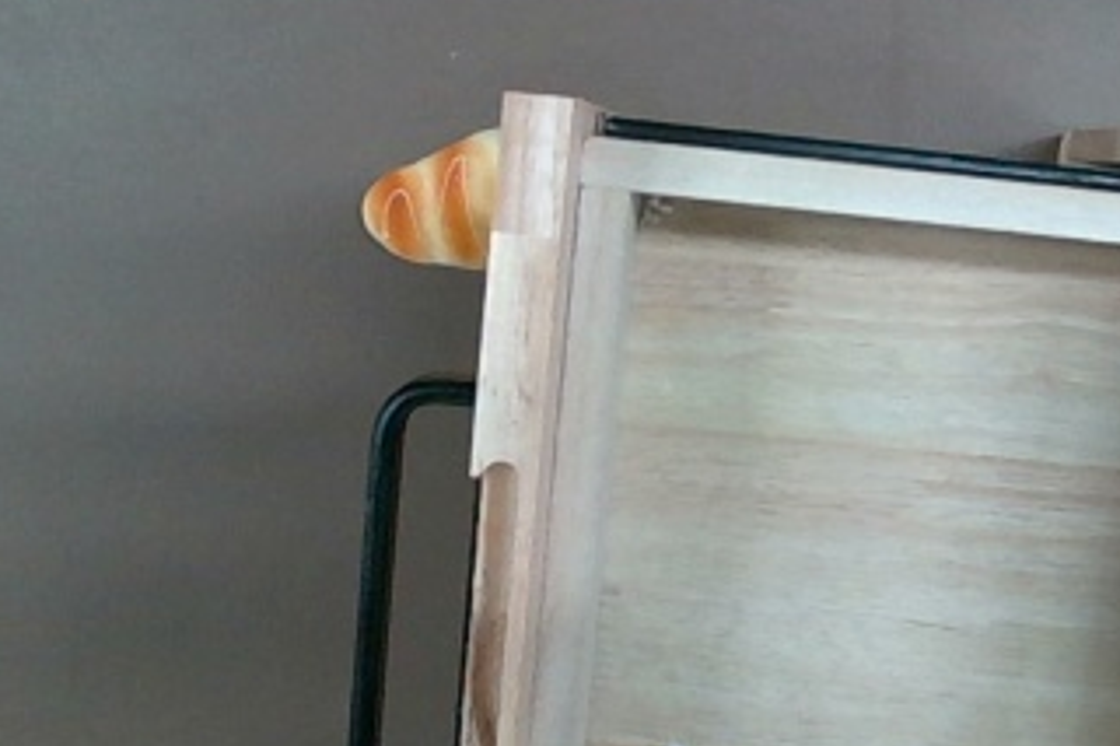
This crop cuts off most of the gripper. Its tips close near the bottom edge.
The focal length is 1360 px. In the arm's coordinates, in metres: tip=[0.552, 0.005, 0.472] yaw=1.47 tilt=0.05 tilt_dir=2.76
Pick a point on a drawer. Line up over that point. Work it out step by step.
Drawer: at (974, 562)
Spot straight below the gripper: (652, 372)
Offset right in the picture ~ 0.102 m
Offset up in the picture ~ -0.062 m
Picture right, in the arm's axes = (cos(yaw), sin(yaw)) = (cos(1.47), sin(1.47)) = (0.101, 0.995)
Picture up, in the arm's axes = (-sin(yaw), cos(yaw)) = (-0.995, 0.101)
Move = offset right * picture right + offset up * picture up = 0.102 * (0.101, 0.995) + (-0.062) * (-0.995, 0.101) = (0.072, 0.095) m
Target = tip + move = (0.552, 0.005) + (0.072, 0.095) = (0.624, 0.100) m
Length of the move = sqrt(0.072**2 + 0.095**2) = 0.119 m
Lined up before the move (within 0.02 m)? 0.119 >= 0.02, so no
